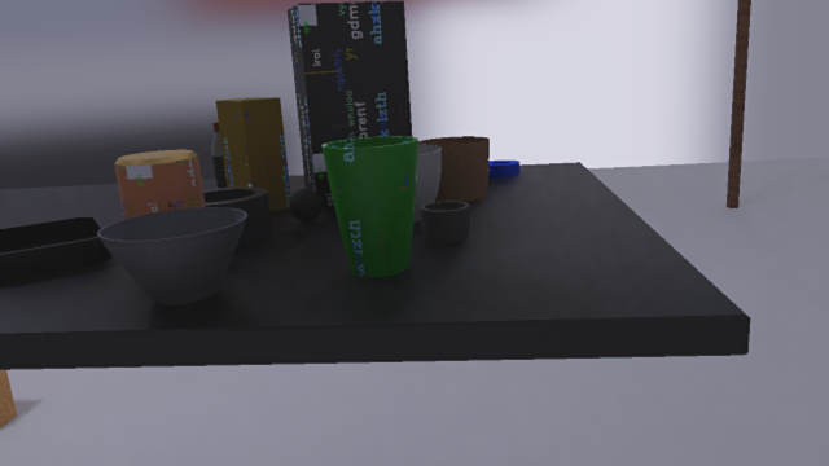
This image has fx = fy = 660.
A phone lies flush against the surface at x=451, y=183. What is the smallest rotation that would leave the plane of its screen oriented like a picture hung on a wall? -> approx. 5 deg
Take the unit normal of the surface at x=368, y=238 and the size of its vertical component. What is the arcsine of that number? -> approx. 9 deg
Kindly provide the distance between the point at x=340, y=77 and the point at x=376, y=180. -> approx. 35.9 cm
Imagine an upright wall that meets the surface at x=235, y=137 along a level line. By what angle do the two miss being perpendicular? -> approx. 90 deg
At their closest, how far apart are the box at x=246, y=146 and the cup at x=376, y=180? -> approx. 27.8 cm
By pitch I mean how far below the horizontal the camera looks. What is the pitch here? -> approx. 14 deg
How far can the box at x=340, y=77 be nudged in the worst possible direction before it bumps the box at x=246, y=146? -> approx. 3.1 cm
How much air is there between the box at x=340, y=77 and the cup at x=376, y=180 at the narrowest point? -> approx. 26.4 cm
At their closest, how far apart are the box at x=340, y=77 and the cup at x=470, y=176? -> approx. 1.0 cm
